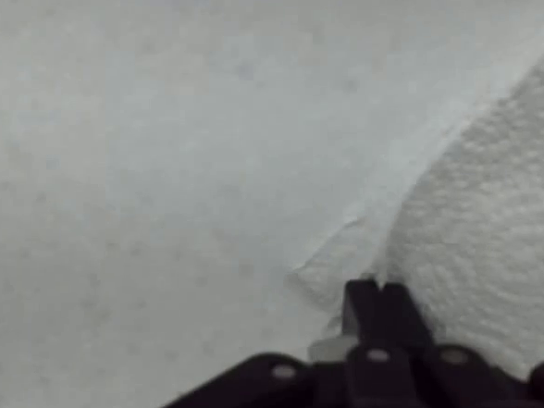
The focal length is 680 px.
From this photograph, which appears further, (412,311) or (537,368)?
(412,311)

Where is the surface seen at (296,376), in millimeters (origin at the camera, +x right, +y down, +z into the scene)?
(4, 30, 117)

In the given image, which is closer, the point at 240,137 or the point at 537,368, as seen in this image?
the point at 537,368

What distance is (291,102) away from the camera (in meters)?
0.175

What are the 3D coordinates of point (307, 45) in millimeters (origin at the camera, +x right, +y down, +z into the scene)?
(9, -39, 173)

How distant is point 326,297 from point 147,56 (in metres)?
0.079

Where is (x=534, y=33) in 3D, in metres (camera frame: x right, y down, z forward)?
(0.060, -0.039, 0.160)

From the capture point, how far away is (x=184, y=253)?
0.612 feet

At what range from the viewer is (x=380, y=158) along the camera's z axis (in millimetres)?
172

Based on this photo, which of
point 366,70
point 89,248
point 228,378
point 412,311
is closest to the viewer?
point 228,378

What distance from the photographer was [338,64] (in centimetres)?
17.1

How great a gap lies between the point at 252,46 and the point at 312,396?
0.094 metres

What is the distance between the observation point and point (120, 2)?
0.597 ft

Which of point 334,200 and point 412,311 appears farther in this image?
point 334,200

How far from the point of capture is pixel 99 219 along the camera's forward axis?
0.627 feet

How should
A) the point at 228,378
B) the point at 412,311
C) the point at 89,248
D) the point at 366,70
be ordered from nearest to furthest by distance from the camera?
1. the point at 228,378
2. the point at 412,311
3. the point at 366,70
4. the point at 89,248

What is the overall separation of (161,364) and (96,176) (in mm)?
57

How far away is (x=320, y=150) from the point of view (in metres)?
0.175

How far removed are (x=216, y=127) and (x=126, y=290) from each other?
0.053 meters

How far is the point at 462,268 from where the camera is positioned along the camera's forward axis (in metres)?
0.164

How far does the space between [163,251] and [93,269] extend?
22 millimetres

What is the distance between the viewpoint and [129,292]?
192 millimetres
